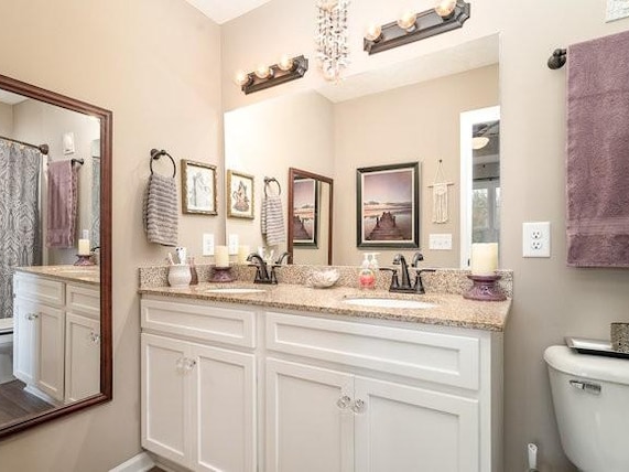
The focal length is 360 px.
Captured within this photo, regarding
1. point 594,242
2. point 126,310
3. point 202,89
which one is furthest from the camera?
point 202,89

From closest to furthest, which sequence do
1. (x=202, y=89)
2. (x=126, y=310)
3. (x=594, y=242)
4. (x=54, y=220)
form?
1. (x=594, y=242)
2. (x=54, y=220)
3. (x=126, y=310)
4. (x=202, y=89)

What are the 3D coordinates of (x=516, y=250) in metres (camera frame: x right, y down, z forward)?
(0.79, 0.06, 1.45)

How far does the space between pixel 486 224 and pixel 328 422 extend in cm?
101

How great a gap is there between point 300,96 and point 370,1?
0.57 meters

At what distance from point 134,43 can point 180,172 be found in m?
0.67

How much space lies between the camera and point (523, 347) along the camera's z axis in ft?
4.67

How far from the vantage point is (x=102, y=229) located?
166cm

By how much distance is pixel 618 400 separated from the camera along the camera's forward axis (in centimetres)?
106

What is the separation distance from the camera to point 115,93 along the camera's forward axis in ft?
5.64

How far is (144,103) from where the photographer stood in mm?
1847

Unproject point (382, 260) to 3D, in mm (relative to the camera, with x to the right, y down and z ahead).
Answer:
(338, 123, 1812)

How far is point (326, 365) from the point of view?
128cm

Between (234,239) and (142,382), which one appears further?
(234,239)

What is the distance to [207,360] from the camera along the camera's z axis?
1.55m

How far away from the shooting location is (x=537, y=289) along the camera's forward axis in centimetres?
141

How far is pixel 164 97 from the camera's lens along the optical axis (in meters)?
1.94

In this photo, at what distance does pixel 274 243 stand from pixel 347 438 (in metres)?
1.17

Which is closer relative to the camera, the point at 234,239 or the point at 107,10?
the point at 107,10

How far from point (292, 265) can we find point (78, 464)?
1343 millimetres

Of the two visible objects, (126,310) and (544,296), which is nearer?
(544,296)

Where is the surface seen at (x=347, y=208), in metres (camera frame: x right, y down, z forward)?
(0.17, -0.14, 1.92)

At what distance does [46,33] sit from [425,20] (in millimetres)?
1618
